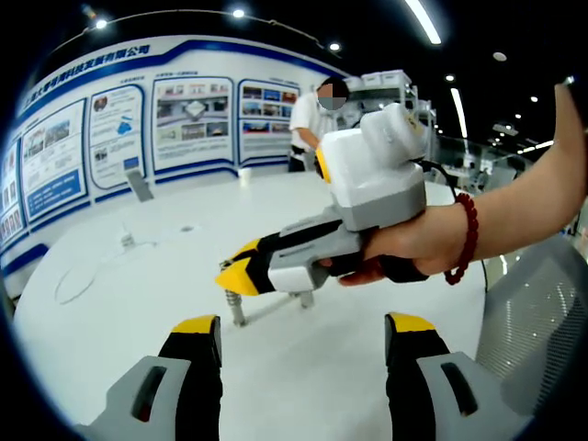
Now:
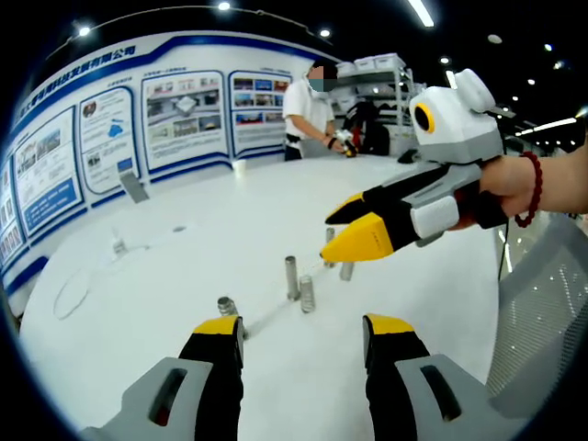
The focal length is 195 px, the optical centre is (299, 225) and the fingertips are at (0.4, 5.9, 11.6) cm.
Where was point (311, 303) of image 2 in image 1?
[310, 299]
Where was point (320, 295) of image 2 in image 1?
[318, 293]
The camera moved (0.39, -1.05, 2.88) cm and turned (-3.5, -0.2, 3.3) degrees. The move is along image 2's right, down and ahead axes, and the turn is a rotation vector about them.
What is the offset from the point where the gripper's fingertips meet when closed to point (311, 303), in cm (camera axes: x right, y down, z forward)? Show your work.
Same point in image 1: (310, 299)
Lens distortion: small
Corrected for the turn = (310, 299) rotated by (3.5, 0.2, -3.3) degrees = (314, 285)
Shift in y = 285 - 303 = -18 px
Pixels from centre = 285 - 225 = 60 px
Depth = (focal length * move down - pixels from centre * move ahead) / shift = (195 * (-1.05) - 60 * 2.88) / (-18) = (-204.75 - 172.8) / (-18) = -377.55 / (-18) = 21.0 cm
Right of the camera ~ 1.4 cm
Down from the camera ~ 9.0 cm
From the fingertips = (right, down, depth) - fingertips = (1.4, 9.0, 21.0) - (0.4, 5.9, 11.6) = (1.0, 3.1, 9.4) cm
Would closing now pinch that exact spot? no
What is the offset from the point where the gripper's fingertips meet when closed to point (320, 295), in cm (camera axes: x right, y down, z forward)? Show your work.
Same point in image 1: (318, 293)
Lens distortion: small
Corrected for the turn = (318, 293) rotated by (3.5, 0.2, -3.3) degrees = (322, 279)
Shift in y = 279 - 295 = -16 px
Pixels from centre = 279 - 225 = 54 px
Depth = (focal length * move down - pixels from centre * move ahead) / shift = (195 * (-1.05) - 54 * 2.88) / (-16) = (-204.75 - 155.52) / (-16) = -360.27 / (-16) = 22.5 cm
Right of the camera ~ 2.6 cm
Down from the camera ~ 8.6 cm
From the fingertips = (right, down, depth) - fingertips = (2.6, 8.6, 22.5) - (0.4, 5.9, 11.6) = (2.2, 2.7, 10.9) cm
Would closing now pinch that exact spot? no
